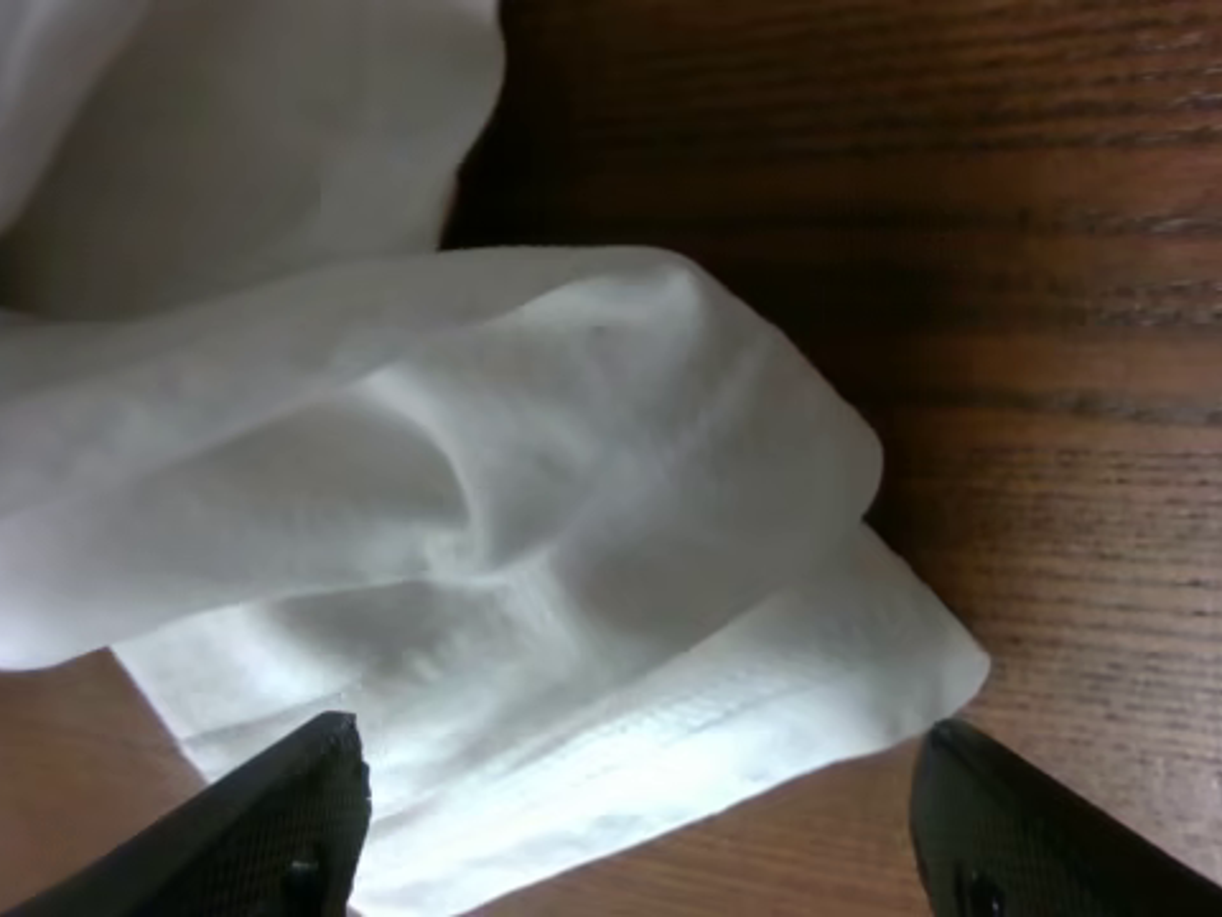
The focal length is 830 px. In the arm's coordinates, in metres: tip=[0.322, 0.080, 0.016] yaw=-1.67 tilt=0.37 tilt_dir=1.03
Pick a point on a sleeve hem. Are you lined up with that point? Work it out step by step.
Sleeve hem: pixel (673, 689)
Spot straight below the gripper: (665, 712)
Gap right in the picture ≈ 0.002 m
Gap up in the picture ≈ 0.004 m
Picture right, in the arm's axes = (cos(yaw), sin(yaw)) = (cos(-1.67), sin(-1.67)) = (-0.099, -0.995)
Picture up, in the arm's axes = (-sin(yaw), cos(yaw)) = (0.995, -0.099)
Move = gap right · picture right + gap up · picture up = 0.002 · (-0.099, -0.995) + 0.004 · (0.995, -0.099) = (0.004, -0.002) m
Target = tip + move = (0.322, 0.080) + (0.004, -0.002) = (0.326, 0.078) m
Length of the move = √(0.004² + (-0.002)²) = 0.004 m
Lined up (within 0.02 m)? 0.004 < 0.02, so yes
